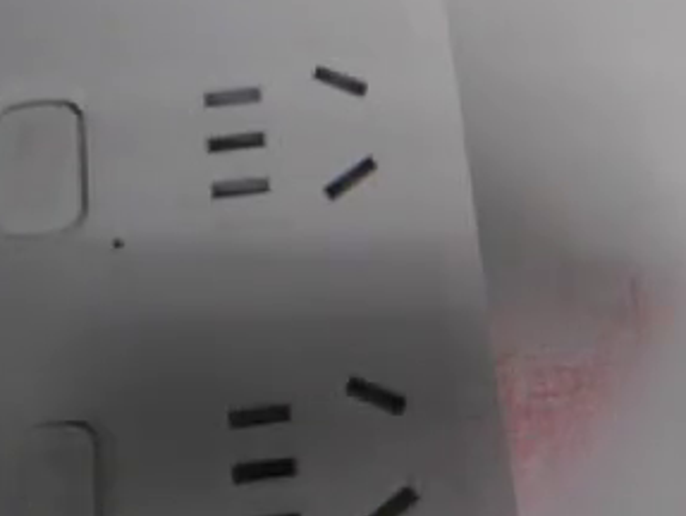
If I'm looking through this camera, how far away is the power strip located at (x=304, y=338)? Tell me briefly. Close to 15.4 centimetres.
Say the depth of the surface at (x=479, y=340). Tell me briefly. The surface at (x=479, y=340) sits about 15.6 centimetres away.
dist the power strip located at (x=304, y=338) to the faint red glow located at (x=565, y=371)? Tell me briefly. About 4.9 centimetres apart.
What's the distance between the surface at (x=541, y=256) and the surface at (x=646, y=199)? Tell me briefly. It comes to 2.0 centimetres.
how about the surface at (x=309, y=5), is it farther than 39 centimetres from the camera no
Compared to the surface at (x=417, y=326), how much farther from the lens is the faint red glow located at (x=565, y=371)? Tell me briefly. Close to 2.8 centimetres.
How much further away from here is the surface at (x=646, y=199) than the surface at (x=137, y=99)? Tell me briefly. My estimate is 2.5 centimetres.
